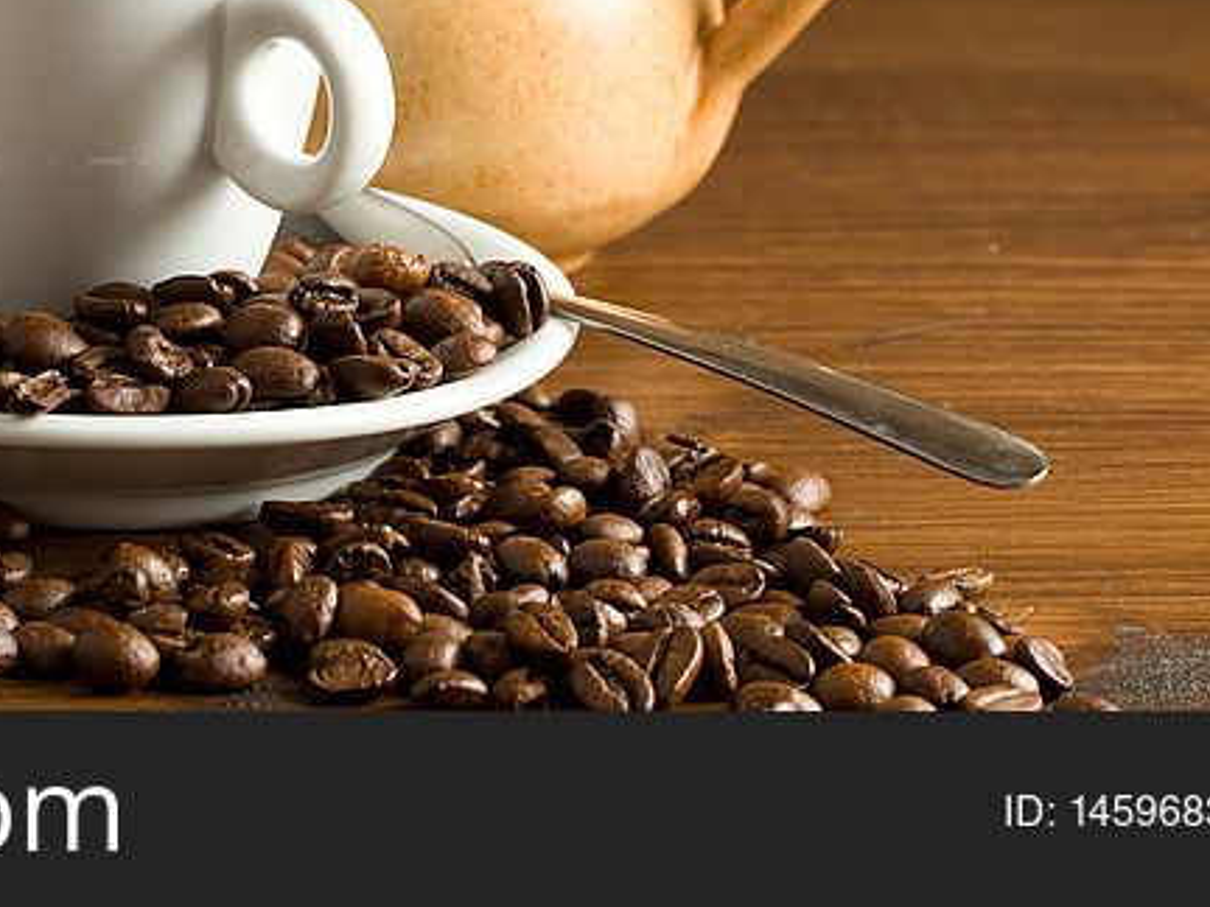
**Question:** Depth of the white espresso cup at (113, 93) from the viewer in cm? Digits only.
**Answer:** 64

